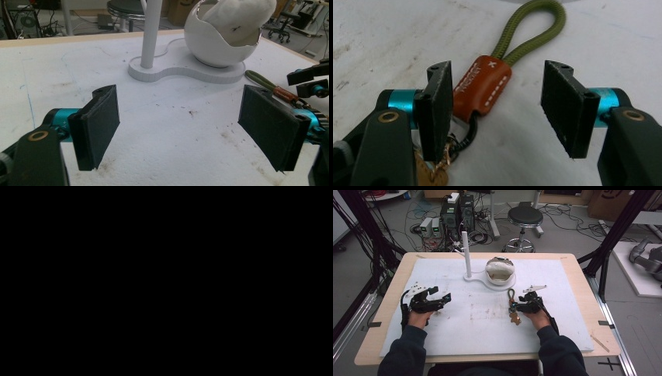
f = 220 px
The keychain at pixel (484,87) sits 5 inches from the camera.
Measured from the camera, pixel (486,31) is 6 inches away.
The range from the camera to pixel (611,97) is 3 inches.
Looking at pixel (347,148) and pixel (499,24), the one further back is pixel (499,24).
